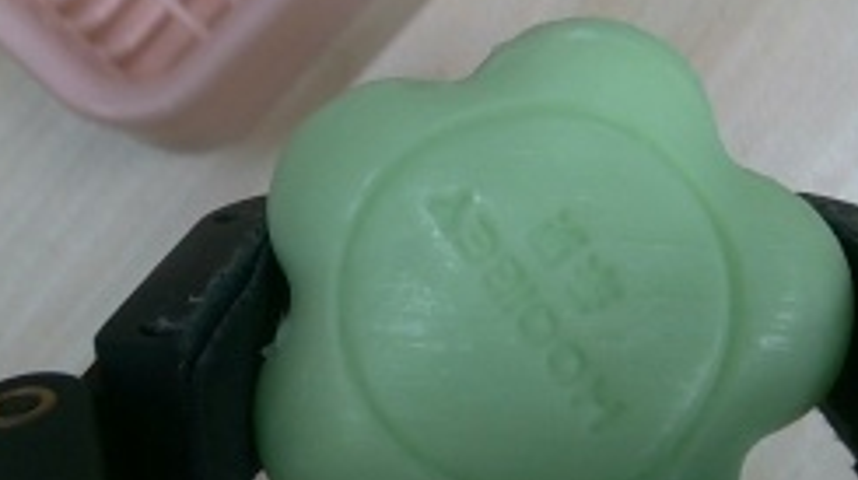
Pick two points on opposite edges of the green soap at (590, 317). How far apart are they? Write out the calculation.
Real size: about 5.6 cm
Edges: (292, 298), (844, 334)
Size in pixels = sqrt((844 - 292)^2 + (334 - 298)^2) = 553 px
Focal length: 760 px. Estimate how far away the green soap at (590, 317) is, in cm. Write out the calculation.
Depth = focal length * real size / size in pixels = 760 * 5.6 / 553 = 7.7 cm
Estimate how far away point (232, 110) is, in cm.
15.6
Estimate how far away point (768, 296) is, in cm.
7.3
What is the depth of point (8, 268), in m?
0.171
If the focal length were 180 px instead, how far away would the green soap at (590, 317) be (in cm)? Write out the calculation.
Depth = focal length * real size / size in pixels = 180 * 5.6 / 553 = 1.8 cm
